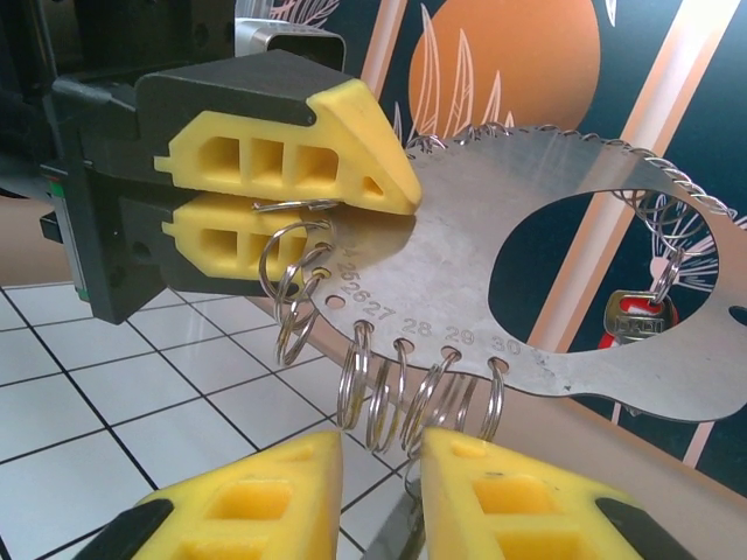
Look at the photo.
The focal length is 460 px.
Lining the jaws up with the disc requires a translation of 7 mm right and 23 mm up.
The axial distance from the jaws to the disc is 36 mm.
